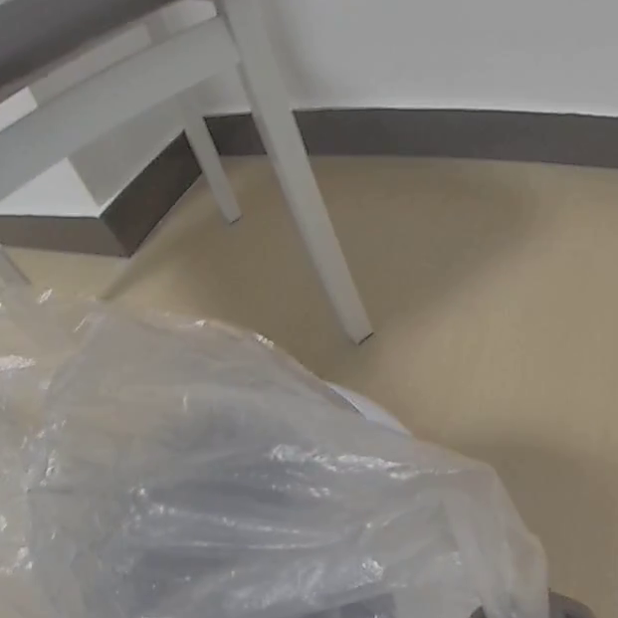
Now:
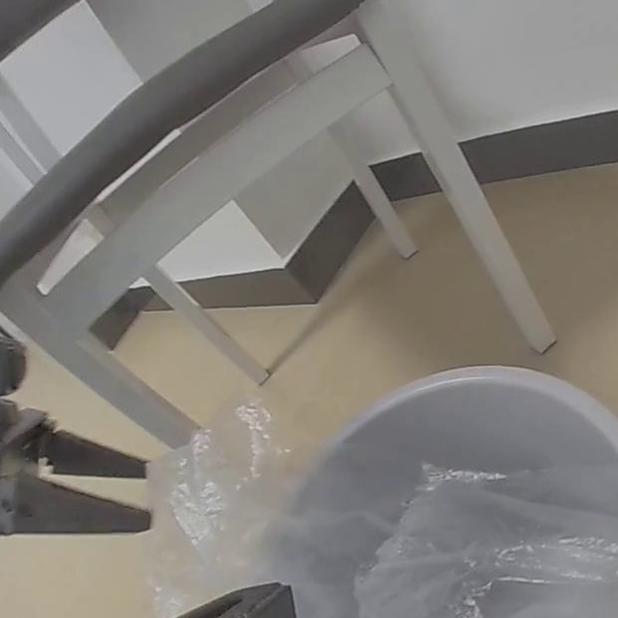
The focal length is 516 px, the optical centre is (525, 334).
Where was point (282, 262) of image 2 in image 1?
[98, 209]
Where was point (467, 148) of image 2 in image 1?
[302, 117]
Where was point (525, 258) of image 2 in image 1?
[352, 242]
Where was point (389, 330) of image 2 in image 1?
[204, 300]
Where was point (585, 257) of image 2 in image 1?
[411, 250]
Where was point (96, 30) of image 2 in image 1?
out of view
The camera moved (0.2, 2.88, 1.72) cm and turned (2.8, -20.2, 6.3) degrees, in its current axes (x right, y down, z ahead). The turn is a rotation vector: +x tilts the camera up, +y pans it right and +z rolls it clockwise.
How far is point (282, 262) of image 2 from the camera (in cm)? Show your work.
In image 1: (98, 209)
Lens distortion: too large to triangulate
Depth ≈ 82.9 cm
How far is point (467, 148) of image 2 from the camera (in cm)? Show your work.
In image 1: (302, 117)
Lens distortion: too large to triangulate
Depth ≈ 88.9 cm
